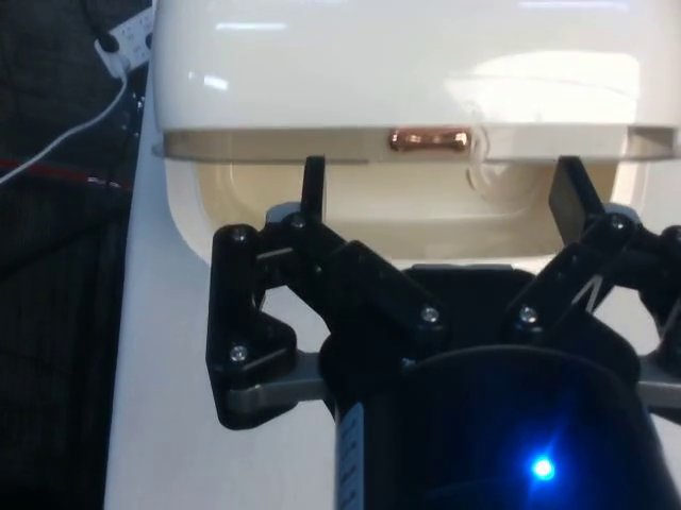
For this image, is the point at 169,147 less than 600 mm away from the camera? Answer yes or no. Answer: Yes.
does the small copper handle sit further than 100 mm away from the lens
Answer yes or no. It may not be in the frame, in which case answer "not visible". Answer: Yes.
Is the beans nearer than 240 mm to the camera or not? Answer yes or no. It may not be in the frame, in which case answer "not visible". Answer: not visible
